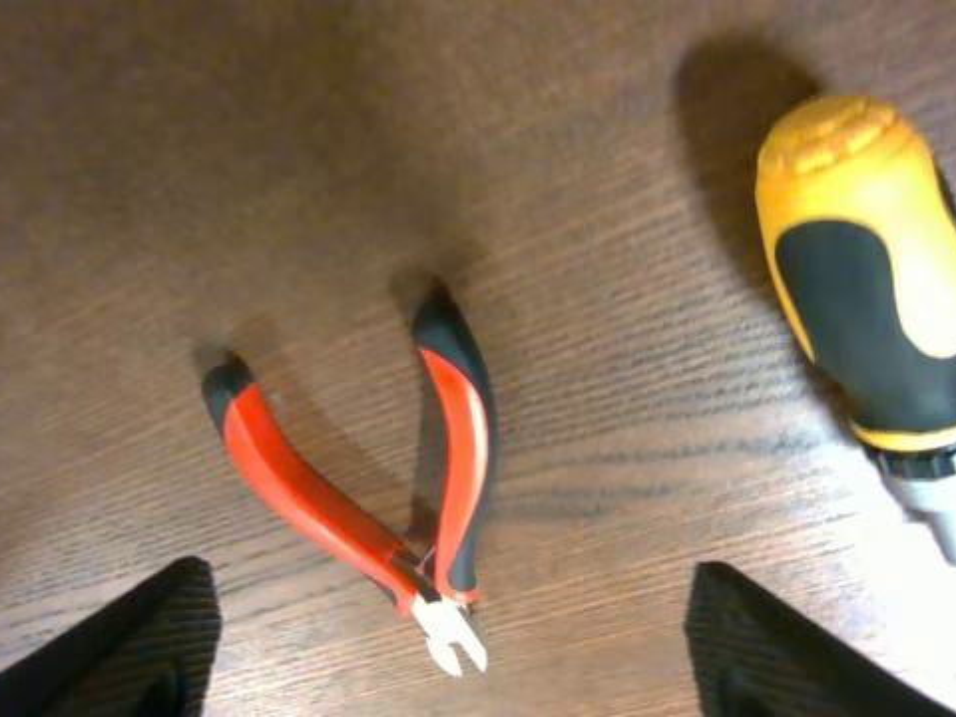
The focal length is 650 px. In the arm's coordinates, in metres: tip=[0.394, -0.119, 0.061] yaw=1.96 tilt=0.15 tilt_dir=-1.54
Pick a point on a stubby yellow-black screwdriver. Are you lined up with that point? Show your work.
Stubby yellow-black screwdriver: at (875, 275)
Where the gripper would land: (487, 417)
Error right in the image: about 0.067 m
Error up in the image: about 0.040 m
Image right, in the arm's axes = (cos(yaw), sin(yaw)) = (cos(1.96), sin(1.96)) = (-0.379, 0.925)
Image up, in the arm's axes = (-sin(yaw), cos(yaw)) = (-0.925, -0.379)
Move = error right * image right + error up * image up = 0.067 * (-0.379, 0.925) + 0.040 * (-0.925, -0.379) = (-0.062, 0.047) m
New position = tip + move = (0.394, -0.119) + (-0.062, 0.047) = (0.332, -0.072) m
Distance to move = sqrt((-0.062)^2 + 0.047^2) = 0.078 m
Lined up (within 0.02 m)? 0.078 >= 0.02, so no
